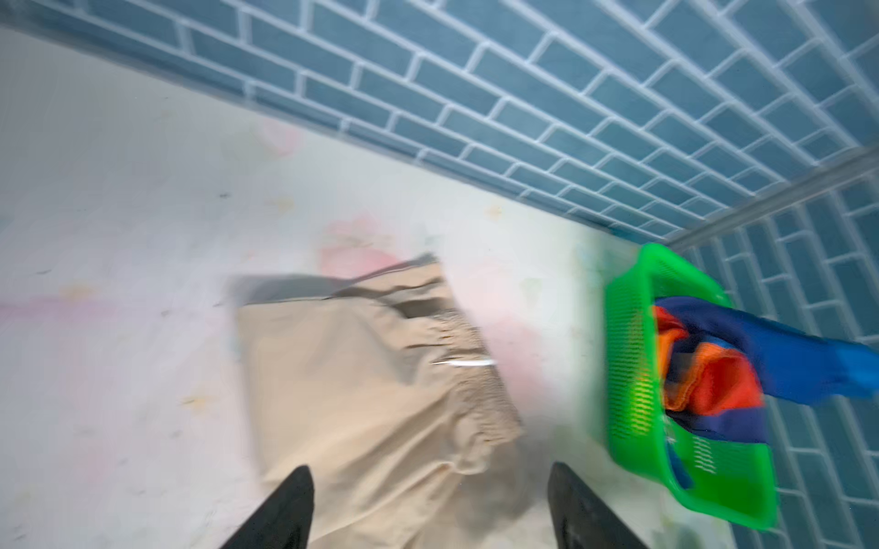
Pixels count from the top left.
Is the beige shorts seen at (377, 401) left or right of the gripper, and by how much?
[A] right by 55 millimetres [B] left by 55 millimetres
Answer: B
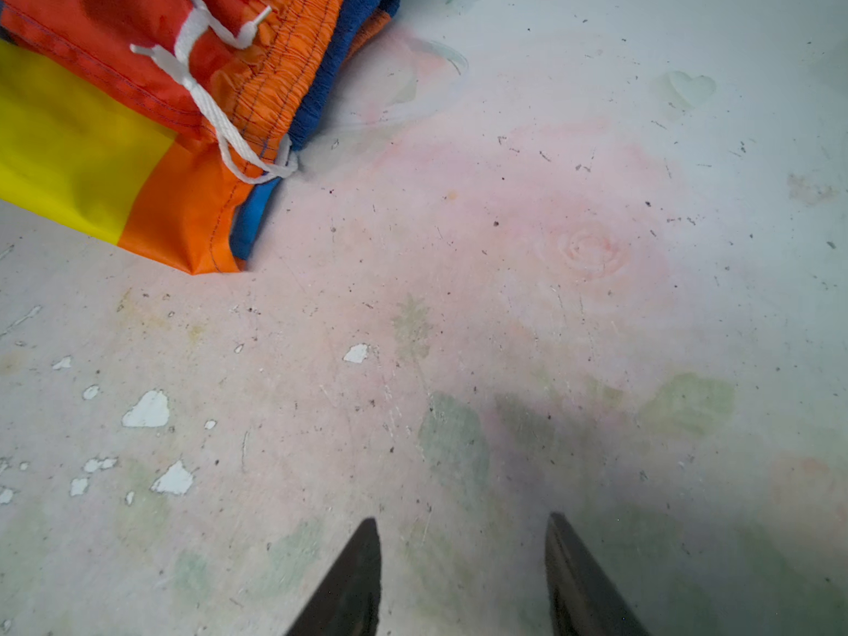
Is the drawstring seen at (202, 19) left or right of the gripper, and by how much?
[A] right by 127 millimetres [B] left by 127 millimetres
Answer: B
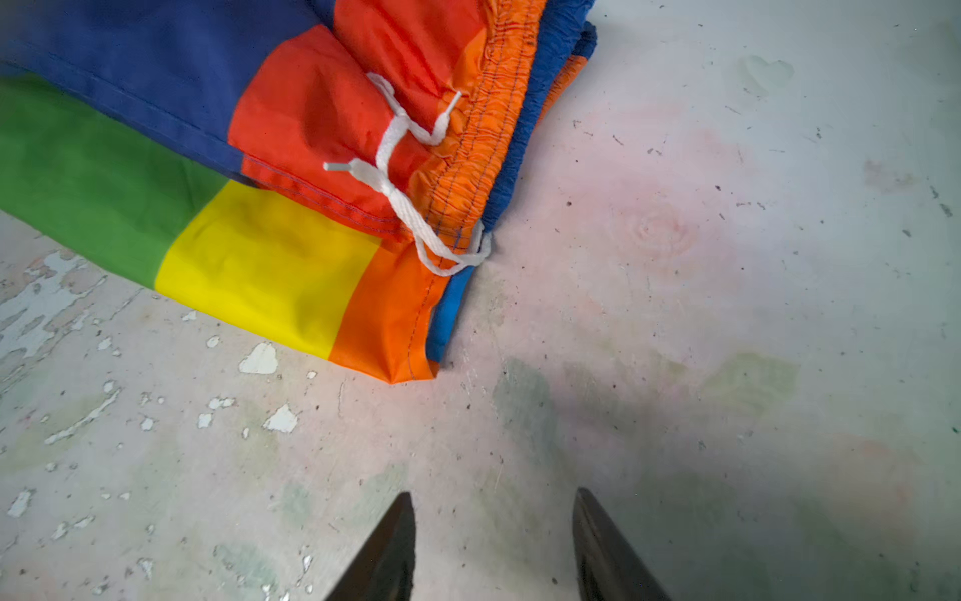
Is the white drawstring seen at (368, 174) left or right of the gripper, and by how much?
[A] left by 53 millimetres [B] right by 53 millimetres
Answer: A
